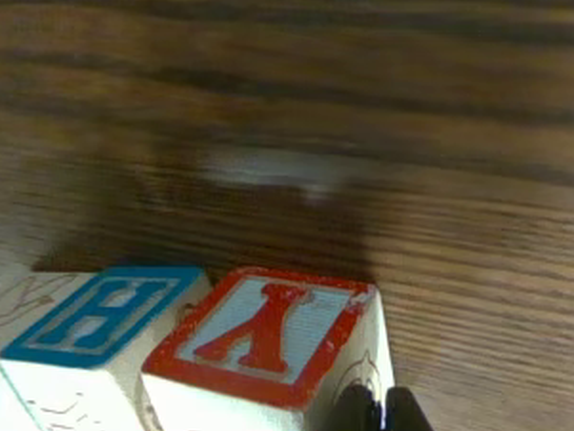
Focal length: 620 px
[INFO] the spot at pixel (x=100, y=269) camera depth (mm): 149
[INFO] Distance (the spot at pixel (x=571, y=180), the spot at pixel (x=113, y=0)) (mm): 78
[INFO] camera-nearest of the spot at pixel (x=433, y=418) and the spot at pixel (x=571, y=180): spot at pixel (x=571, y=180)
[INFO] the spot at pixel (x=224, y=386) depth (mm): 94
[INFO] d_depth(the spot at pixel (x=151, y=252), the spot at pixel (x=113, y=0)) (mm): 30
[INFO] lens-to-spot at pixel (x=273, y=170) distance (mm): 107
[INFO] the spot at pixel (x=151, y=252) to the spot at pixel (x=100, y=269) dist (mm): 19
